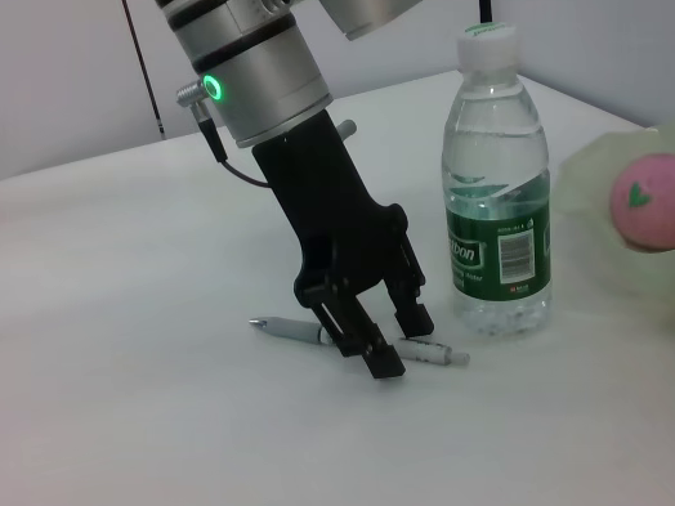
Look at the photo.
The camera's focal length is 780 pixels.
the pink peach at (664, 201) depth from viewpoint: 50 cm
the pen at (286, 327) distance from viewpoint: 51 cm
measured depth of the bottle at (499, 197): 42 cm
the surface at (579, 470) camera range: 37 cm
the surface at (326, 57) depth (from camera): 93 cm
